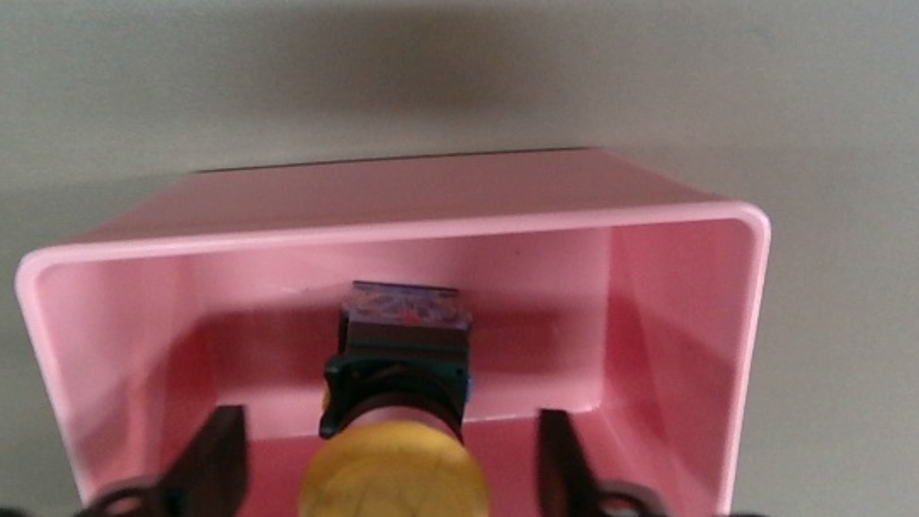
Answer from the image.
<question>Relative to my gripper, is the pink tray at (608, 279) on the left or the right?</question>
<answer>Right</answer>
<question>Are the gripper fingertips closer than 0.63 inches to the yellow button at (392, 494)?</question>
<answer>No</answer>
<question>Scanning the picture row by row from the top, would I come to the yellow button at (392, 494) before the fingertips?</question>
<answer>No</answer>
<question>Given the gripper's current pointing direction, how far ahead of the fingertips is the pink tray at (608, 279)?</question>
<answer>About 4.7 centimetres</answer>
